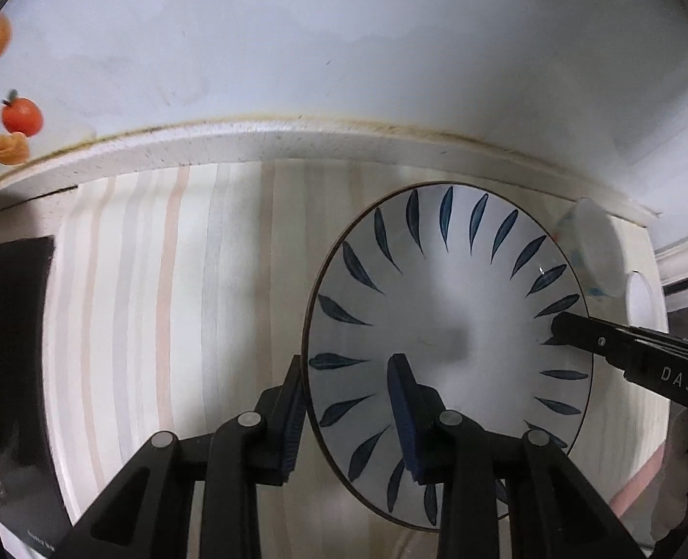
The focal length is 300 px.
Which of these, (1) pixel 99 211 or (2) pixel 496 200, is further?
(1) pixel 99 211

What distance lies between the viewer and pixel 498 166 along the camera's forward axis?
0.307m

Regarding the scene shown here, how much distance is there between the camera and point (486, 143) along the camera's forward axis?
29.0 centimetres

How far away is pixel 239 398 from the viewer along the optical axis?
20.6 cm

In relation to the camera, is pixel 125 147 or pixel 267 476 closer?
pixel 267 476

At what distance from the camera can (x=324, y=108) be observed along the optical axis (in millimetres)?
255

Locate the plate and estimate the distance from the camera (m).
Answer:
(447,344), 0.187 m

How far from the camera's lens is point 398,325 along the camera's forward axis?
0.179 metres

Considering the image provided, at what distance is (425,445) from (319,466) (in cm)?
15.8

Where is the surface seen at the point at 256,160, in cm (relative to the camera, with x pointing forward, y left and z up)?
(29.1, 9.2, 12.6)

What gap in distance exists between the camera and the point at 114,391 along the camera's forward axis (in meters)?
0.187

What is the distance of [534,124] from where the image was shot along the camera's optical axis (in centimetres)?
25.2

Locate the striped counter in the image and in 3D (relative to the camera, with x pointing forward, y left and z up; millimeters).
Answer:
(152, 295), at (224, 168, -13)

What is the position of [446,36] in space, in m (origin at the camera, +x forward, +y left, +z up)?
(0.177, -0.084, 0.203)

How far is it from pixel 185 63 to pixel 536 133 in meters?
0.370

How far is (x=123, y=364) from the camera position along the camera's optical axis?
7.77 inches

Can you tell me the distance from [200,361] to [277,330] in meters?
0.068

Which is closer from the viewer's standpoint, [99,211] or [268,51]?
[268,51]

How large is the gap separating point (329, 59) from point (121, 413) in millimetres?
346
